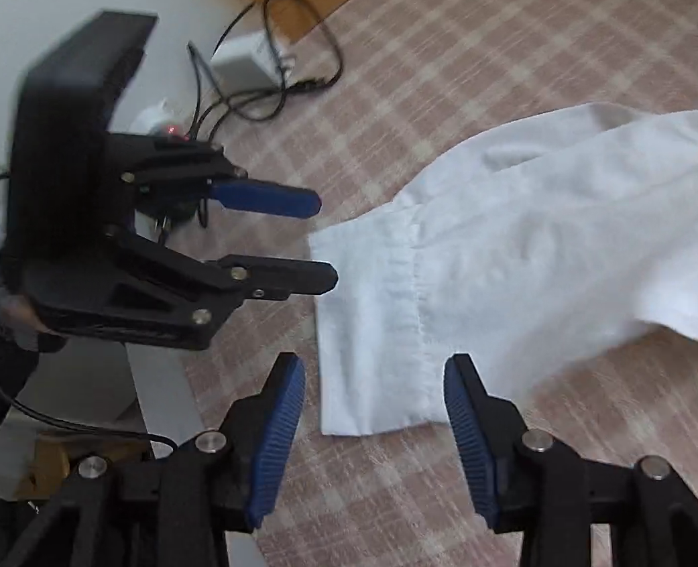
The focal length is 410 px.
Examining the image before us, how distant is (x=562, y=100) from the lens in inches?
8.65

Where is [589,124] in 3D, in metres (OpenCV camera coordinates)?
(0.143, -0.093, 0.203)

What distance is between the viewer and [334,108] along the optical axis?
317 mm

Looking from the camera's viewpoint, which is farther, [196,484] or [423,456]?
[423,456]

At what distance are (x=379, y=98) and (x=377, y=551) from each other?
12.28 inches

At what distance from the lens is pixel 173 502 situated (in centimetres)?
6.6

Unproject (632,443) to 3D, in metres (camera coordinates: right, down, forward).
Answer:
(0.137, 0.081, 0.156)

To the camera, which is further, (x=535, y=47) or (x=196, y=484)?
(x=535, y=47)

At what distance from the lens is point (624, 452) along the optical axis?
0.516 feet

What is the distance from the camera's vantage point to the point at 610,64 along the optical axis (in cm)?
20.4

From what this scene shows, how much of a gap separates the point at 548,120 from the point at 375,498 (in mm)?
246

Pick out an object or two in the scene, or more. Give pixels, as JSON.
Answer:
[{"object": "cuff", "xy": [372, 346]}]

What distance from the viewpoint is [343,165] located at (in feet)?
0.966

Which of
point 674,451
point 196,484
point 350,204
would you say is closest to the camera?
point 196,484

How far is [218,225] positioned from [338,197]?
127 mm

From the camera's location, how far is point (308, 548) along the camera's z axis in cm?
22.6

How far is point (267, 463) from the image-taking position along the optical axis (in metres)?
0.087

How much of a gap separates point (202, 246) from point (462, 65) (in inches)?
10.49
